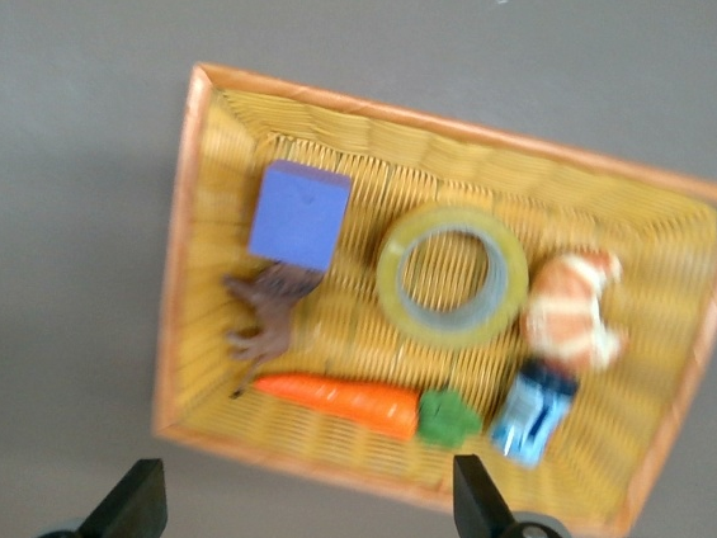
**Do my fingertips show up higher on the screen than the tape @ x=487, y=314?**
no

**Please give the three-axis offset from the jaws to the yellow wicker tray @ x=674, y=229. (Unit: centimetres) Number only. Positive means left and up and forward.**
(-25.9, 7.8, 20.6)

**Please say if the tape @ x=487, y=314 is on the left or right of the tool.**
right

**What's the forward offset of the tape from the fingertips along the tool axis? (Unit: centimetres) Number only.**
21.6

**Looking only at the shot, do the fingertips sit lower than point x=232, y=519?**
no

